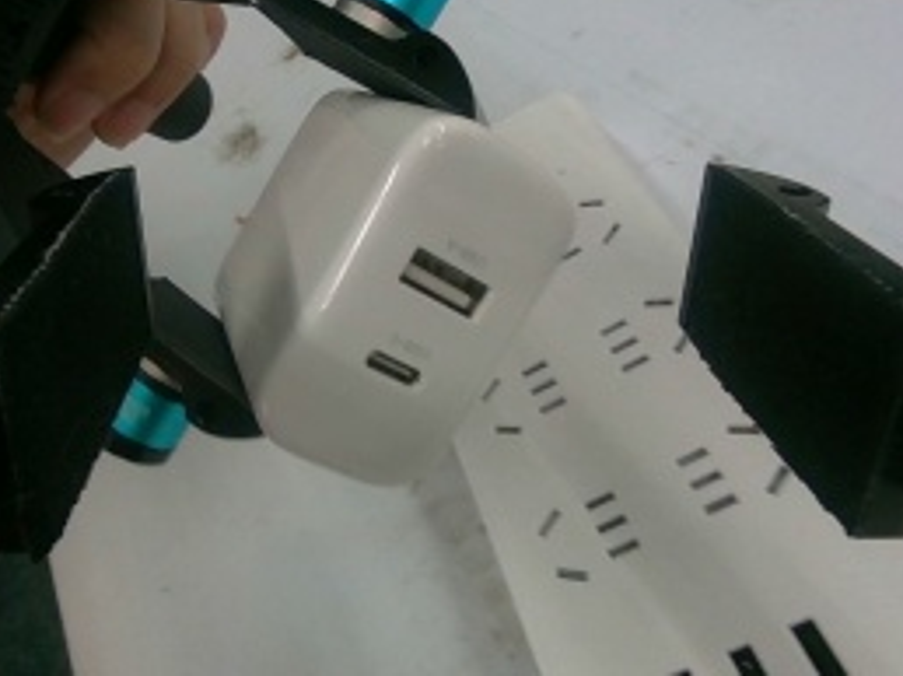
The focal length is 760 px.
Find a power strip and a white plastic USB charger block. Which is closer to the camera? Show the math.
Power strip: at (684, 569), depth ~ 17.6 cm
White plastic USB charger block: at (404, 232), depth ~ 9.2 cm
Depths: 9.2 < 17.6
Closer: white plastic USB charger block
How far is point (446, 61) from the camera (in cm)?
11.2
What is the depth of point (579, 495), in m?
0.196
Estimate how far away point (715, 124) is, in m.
0.270
